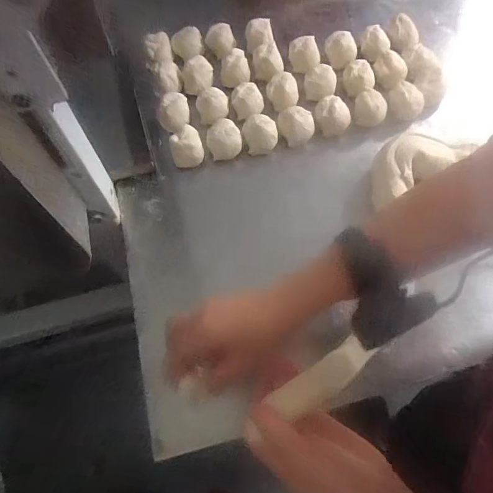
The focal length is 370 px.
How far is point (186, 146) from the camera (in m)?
0.48
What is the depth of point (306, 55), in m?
0.56
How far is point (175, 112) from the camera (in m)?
0.51
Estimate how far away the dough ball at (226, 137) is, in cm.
51.0
